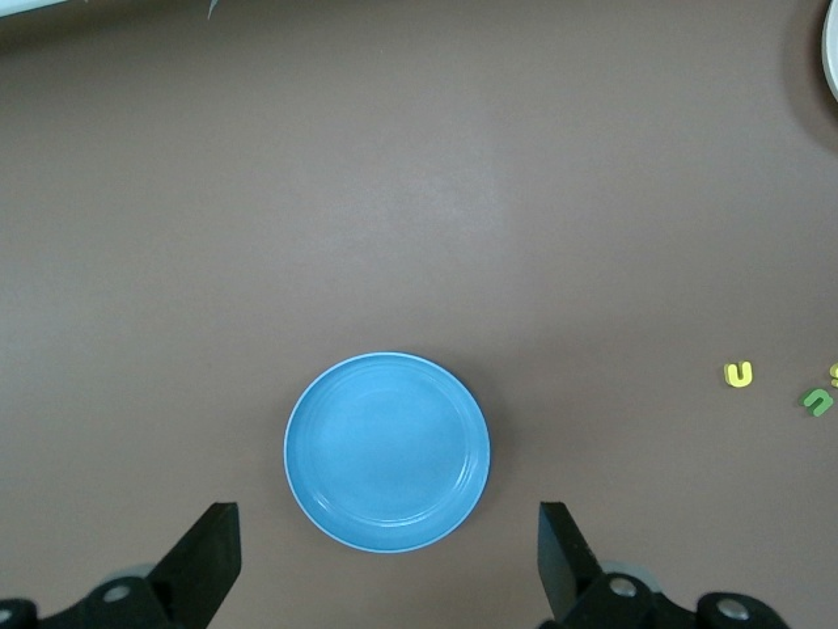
Approach-axis distance from fingertips to the blue plate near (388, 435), please. 33.4 cm.
Left or right: where is the blue plate relative to the jaws? Left.
